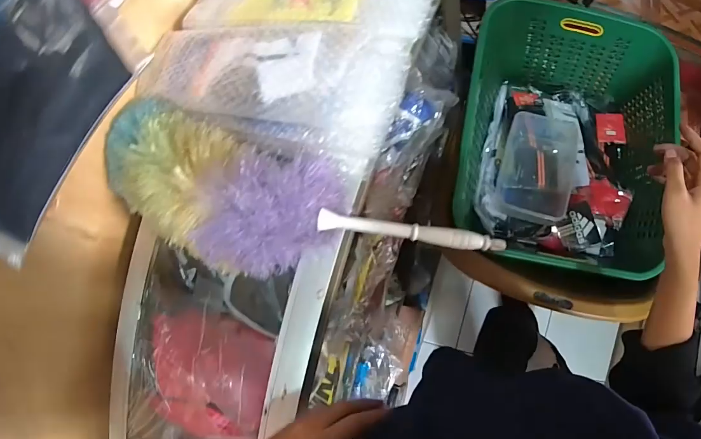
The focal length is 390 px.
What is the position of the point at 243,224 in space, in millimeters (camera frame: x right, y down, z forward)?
(-105, 3, 375)

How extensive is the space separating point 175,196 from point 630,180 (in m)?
0.91

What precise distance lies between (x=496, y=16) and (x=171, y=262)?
2.423 ft

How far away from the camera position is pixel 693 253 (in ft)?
0.86

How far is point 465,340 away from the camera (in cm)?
125.9

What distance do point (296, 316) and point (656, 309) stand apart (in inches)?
15.07

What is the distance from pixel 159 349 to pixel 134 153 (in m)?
0.25

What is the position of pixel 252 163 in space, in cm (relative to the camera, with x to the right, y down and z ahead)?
(-10.2, -5.7, 39.2)

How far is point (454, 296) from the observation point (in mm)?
1338

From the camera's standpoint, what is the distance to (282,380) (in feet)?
1.30

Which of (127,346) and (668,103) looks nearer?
(127,346)

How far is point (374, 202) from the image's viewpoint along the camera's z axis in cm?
56.4

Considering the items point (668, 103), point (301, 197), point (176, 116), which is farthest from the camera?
point (668, 103)

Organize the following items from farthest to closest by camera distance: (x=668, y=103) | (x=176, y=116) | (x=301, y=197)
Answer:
(x=668, y=103) > (x=176, y=116) > (x=301, y=197)

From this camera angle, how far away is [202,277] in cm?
48.2

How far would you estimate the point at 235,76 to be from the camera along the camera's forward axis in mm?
413

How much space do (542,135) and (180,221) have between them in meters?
0.77

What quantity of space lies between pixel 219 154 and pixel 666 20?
1.50 meters

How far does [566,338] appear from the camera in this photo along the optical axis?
1.14 metres

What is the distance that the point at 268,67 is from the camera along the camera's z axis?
0.41m

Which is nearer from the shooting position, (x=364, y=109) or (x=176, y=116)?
(x=364, y=109)

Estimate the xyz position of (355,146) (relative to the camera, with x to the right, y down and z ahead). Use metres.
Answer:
(0.003, -0.075, 0.403)
